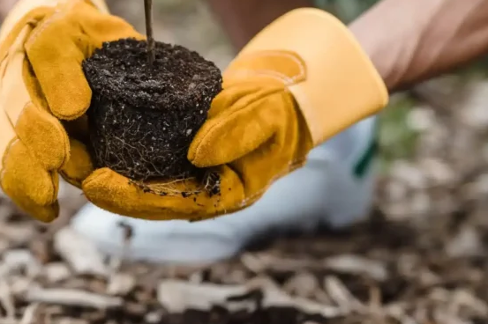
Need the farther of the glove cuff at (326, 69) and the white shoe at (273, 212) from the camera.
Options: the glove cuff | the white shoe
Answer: the white shoe
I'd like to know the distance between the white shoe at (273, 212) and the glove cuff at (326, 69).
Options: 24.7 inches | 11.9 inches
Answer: 11.9 inches
